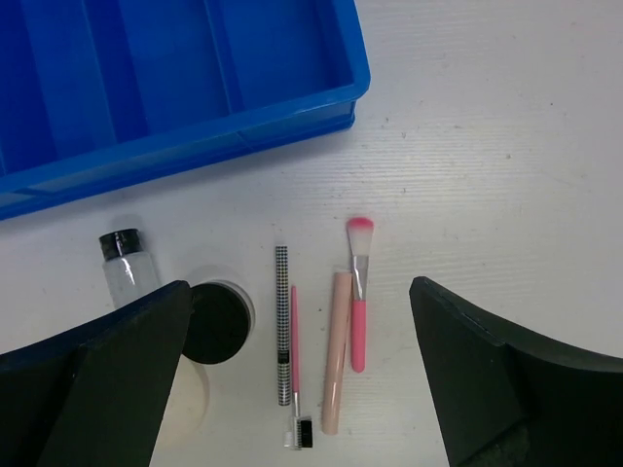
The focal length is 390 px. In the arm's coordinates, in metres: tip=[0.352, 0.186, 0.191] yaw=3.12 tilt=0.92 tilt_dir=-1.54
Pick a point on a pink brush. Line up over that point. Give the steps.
Pink brush: pixel (360, 228)
Going straight down, the gripper lands at: (320, 269)
Gap right in the picture: about 0.032 m
Gap up in the picture: about 0.034 m
Picture right, in the arm's axes = (cos(yaw), sin(yaw)) = (cos(3.12), sin(3.12)) = (-1.000, 0.022)
Picture up, in the arm's axes = (-sin(yaw), cos(yaw)) = (-0.022, -1.000)
Move = gap right * picture right + gap up * picture up = 0.032 * (-1.000, 0.022) + 0.034 * (-0.022, -1.000) = (-0.033, -0.033) m
Goal = tip + move = (0.352, 0.186) + (-0.033, -0.033) = (0.319, 0.153) m
Distance to move = sqrt((-0.033)^2 + (-0.033)^2) = 0.047 m
Lined up to begin with (within 0.02 m)? 0.047 >= 0.02, so no
